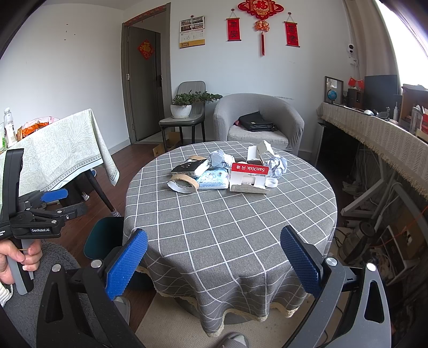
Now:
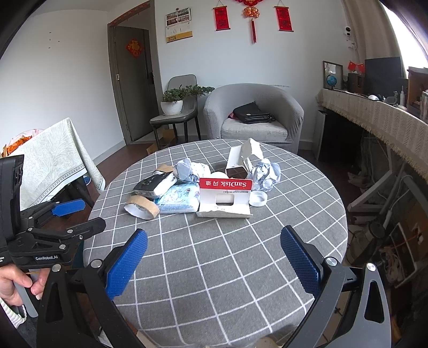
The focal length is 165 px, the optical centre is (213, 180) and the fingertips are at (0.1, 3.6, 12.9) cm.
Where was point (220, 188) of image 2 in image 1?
[246, 172]
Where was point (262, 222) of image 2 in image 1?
[275, 197]
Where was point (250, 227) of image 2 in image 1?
[267, 199]
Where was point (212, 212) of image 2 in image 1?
[242, 186]
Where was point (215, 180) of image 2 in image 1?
[243, 165]
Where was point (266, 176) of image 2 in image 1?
[277, 166]
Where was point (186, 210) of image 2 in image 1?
[220, 186]
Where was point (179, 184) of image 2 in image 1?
[211, 169]
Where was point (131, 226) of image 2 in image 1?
[173, 198]
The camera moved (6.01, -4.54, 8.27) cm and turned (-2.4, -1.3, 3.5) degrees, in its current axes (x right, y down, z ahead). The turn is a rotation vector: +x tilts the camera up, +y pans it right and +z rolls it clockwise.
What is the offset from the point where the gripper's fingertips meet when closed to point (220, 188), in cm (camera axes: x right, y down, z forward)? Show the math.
Match in image 1: (246, 172)
Lens distortion: small
Without the rotation = (246, 172) rotated by (2.4, 1.3, -3.5) degrees = (249, 163)
Parallax in x = 249 - 220 = 29 px
Pixels from centre = 249 - 213 = 36 px
Depth = (focal length · move right - pixels from centre · move ahead) / parallax = (165 · 6.01 - 36 · 8.27) / 29 = (991.65 - 297.72) / 29 = 693.93 / 29 = 23.9 cm
Right of the camera = (x - centre x) · depth / focal length = (220 - 213) · 23.9 / 165 = 1.0 cm
Down from the camera = (y - centre y) · depth / focal length = (188 - 180) · 23.9 / 165 = 1.2 cm
From the fingertips = (right, down, depth) - fingertips = (1.0, 1.2, 23.9) - (0.1, 3.6, 12.9) = (0.9, -2.4, 11.0) cm
Between the fingers? no
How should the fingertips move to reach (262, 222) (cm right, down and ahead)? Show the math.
Match in image 1: (275, 197)
Lens distortion: small
Without the rotation = (275, 197) rotated by (2.4, 1.3, -3.5) degrees = (280, 186)
Parallax in y = 186 - 222 = -36 px
Pixels from centre = 186 - 180 = 6 px
Depth = (focal length · move down - pixels from centre · move ahead) / parallax = (165 · (-4.54) - 6 · 8.27) / (-36) = (-749.1 - 49.62) / (-36) = -798.72 / (-36) = 22.2 cm
Right of the camera ≈ 7.0 cm
Down from the camera ≈ 6.0 cm
From the fingertips = (right, down, depth) - fingertips = (7.0, 6.0, 22.2) - (0.1, 3.6, 12.9) = (6.9, 2.4, 9.3) cm
Between the fingers? no
